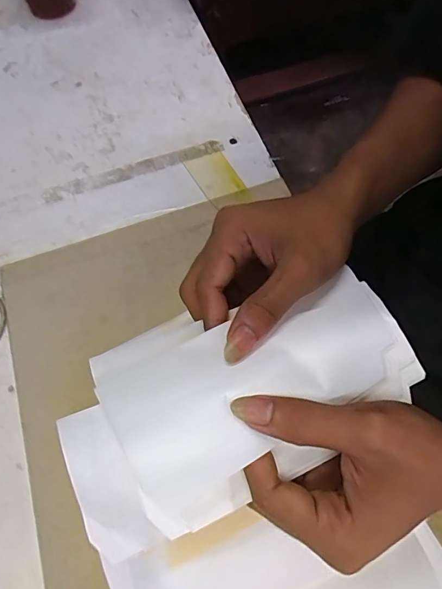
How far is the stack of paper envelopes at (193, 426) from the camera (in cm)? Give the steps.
Opposite edges: (72, 482), (395, 320)
Real span: about 20.3 cm
Apparent span = sqrt((395 - 72)^2 + (482 - 320)^2) = 361 px
Focal length: about 430 px
Distance = focal length * real span / apparent span = 430 * 20.3 / 361 = 24.2 cm
